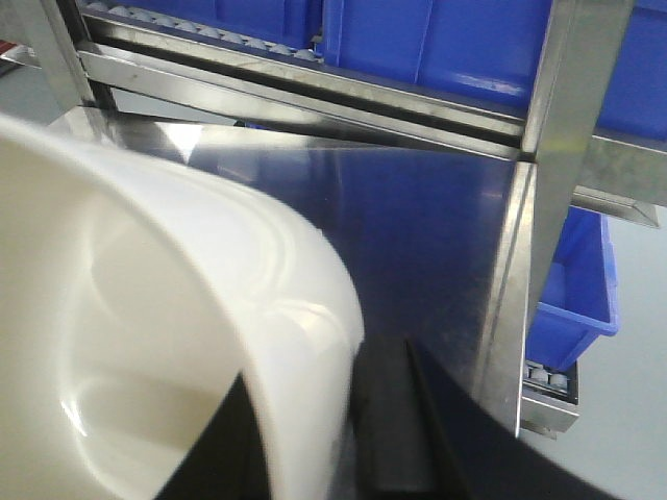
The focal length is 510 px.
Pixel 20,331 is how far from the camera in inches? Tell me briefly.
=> About 6.4 inches.
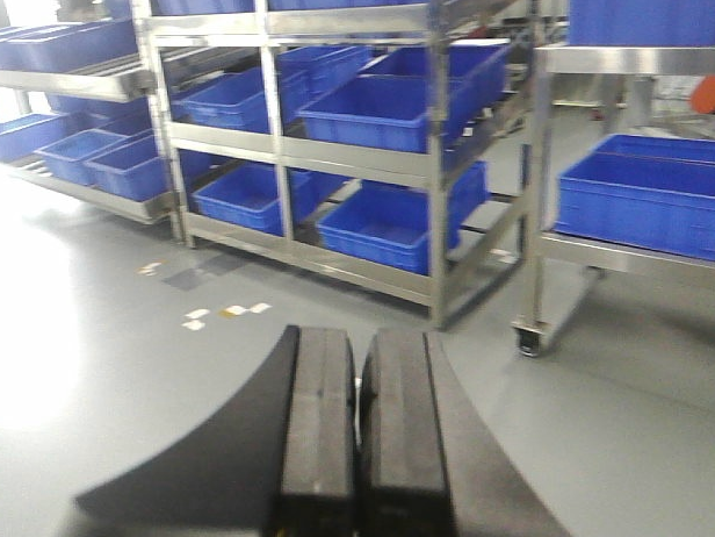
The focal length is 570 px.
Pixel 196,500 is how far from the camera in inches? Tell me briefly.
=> About 2.5 inches.
